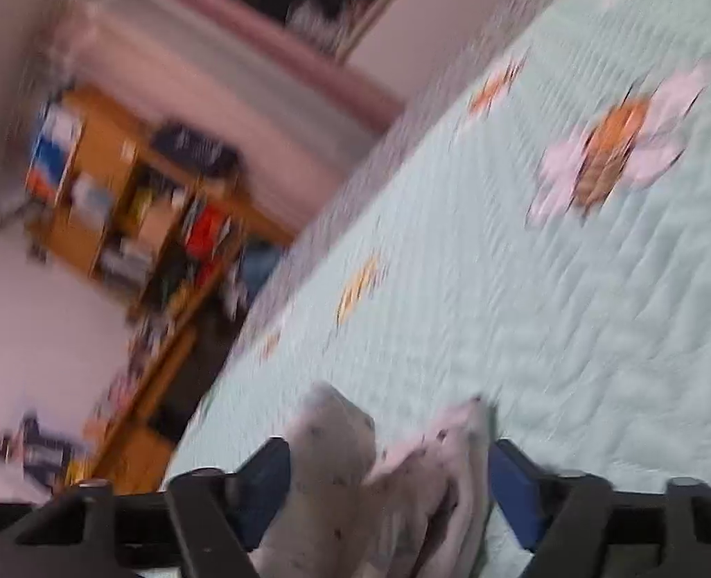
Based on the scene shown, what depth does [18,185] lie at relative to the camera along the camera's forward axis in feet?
9.25

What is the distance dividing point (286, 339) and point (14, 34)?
2796mm

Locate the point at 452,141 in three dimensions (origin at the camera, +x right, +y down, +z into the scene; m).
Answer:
(0.101, -0.157, 0.526)

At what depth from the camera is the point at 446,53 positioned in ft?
7.53

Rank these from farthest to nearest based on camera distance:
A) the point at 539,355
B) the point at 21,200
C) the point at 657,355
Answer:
the point at 21,200 > the point at 539,355 > the point at 657,355

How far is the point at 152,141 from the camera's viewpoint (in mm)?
2403

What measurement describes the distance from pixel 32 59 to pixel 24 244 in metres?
1.14

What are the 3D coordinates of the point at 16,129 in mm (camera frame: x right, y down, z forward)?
(-2256, -1087, 2784)

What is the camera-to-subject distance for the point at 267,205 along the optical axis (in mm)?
2667

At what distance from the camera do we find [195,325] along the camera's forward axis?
2.42m

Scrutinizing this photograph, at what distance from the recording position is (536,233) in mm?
220

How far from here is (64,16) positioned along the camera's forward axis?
235.7 centimetres

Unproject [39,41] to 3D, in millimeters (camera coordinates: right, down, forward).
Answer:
(-1922, -1514, 2437)

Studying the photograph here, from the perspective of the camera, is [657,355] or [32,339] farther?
[32,339]

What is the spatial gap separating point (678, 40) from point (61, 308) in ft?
9.95

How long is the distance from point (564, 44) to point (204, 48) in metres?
2.44

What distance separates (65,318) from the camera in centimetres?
257.6

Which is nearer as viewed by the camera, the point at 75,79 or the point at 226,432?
the point at 226,432

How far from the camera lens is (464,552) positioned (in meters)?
0.12

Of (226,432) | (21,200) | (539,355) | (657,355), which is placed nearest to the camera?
(657,355)

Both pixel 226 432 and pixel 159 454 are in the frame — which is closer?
pixel 226 432

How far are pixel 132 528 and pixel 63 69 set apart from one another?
326.1 cm

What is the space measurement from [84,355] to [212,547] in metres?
2.85
